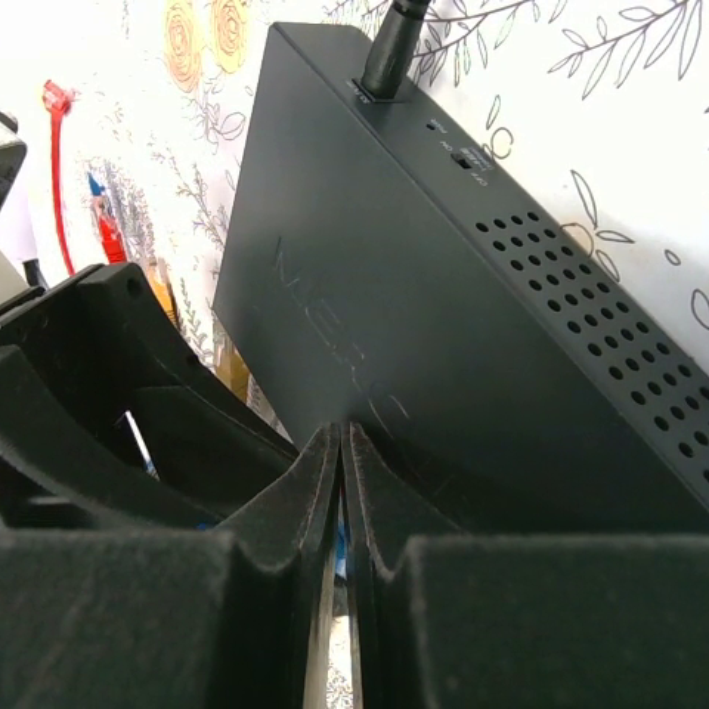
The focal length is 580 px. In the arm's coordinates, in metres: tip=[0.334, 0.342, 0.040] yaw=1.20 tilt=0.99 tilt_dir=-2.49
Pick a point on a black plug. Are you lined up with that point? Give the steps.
Black plug: pixel (395, 45)
Going straight down, the gripper lands at: (423, 403)
Offset right in the picture ≈ 0.003 m
Offset up in the picture ≈ 0.089 m
Picture right, in the arm's axes = (cos(yaw), sin(yaw)) = (cos(1.20), sin(1.20)) = (0.362, 0.932)
Picture up, in the arm's axes = (-sin(yaw), cos(yaw)) = (-0.932, 0.362)
Move = offset right × picture right + offset up × picture up = 0.003 × (0.362, 0.932) + 0.089 × (-0.932, 0.362) = (-0.082, 0.035) m
Target = tip + move = (0.334, 0.342) + (-0.082, 0.035) = (0.252, 0.377) m
Length of the move = √((-0.082)² + 0.035²) = 0.089 m
Lined up (within 0.02 m)? 0.089 ≥ 0.02, so no
